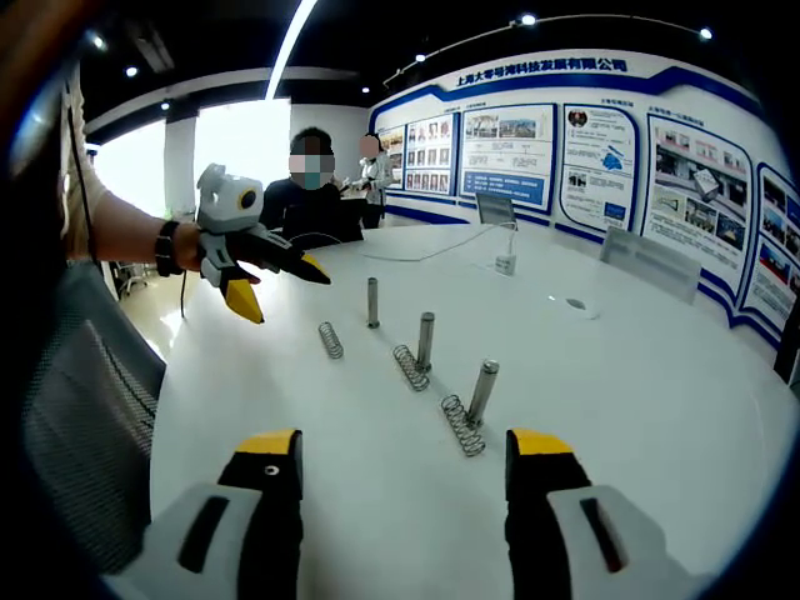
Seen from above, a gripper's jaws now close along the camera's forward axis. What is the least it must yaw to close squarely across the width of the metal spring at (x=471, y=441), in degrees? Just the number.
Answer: 78
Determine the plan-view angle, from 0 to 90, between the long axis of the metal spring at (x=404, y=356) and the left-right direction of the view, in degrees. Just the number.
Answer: 67
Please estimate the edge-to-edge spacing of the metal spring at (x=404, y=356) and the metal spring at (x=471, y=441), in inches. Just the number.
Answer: 0.8
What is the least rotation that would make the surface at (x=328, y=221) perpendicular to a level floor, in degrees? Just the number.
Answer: 18
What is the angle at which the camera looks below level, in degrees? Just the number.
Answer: 25
